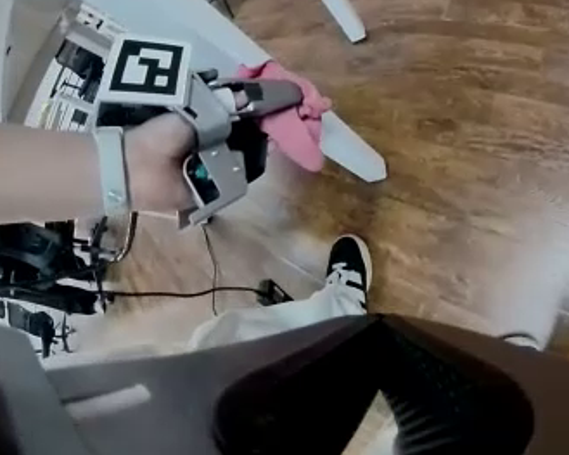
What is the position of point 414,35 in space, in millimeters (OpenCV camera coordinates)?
(338, -564, 569)

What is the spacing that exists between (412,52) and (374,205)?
18.03 inches

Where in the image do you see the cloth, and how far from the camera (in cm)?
[286, 120], 27.9 cm

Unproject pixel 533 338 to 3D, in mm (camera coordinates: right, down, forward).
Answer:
(452, 246, 342)

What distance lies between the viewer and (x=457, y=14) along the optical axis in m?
0.477

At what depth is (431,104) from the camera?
0.526m

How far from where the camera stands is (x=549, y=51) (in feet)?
1.013

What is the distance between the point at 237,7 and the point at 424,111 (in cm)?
151.5

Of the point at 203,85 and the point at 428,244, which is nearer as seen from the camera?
the point at 203,85

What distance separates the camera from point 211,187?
0.229 m

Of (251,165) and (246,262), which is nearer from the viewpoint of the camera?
(251,165)

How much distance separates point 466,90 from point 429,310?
53.7 centimetres

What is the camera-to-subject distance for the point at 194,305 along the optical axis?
113.7cm

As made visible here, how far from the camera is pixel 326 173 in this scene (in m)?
0.728

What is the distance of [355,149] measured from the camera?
0.478 meters

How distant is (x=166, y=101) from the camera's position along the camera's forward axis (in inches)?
7.49

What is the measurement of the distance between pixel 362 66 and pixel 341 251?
56.2 cm

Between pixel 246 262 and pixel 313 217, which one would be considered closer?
pixel 313 217
